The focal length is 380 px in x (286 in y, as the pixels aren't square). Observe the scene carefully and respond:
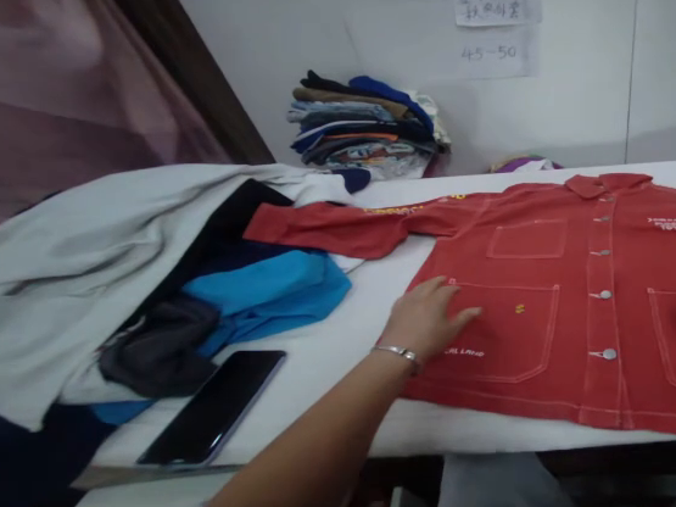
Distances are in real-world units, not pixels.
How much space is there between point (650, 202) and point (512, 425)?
0.60m

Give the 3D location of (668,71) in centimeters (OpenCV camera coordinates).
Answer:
(117.8, -93.7, 101.6)

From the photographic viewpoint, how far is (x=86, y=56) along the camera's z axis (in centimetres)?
159.5

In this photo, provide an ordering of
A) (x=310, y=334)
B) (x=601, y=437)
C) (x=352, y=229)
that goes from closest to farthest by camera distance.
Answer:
(x=601, y=437) < (x=310, y=334) < (x=352, y=229)

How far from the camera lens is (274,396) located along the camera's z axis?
1.891ft

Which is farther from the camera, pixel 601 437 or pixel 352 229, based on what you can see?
pixel 352 229

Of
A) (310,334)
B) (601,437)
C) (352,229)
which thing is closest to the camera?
(601,437)

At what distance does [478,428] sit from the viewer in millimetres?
402

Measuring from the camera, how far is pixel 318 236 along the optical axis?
76.0cm

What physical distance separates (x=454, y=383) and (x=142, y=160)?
1.83 metres

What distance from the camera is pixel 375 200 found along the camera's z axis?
984 mm

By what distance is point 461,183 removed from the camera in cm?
95.4

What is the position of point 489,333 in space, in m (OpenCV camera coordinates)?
(0.188, 0.146, 0.494)

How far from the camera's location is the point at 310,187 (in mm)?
846

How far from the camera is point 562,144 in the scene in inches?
53.77

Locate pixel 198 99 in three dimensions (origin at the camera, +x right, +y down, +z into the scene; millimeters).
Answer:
(-600, -964, 2146)

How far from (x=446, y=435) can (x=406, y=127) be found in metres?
1.18

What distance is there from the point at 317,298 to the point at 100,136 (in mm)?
1298

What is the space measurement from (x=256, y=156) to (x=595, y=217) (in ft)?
6.92

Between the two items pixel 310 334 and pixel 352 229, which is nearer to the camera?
pixel 310 334

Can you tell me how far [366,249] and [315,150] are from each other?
2.685ft

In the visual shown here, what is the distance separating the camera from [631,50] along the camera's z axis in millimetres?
1013
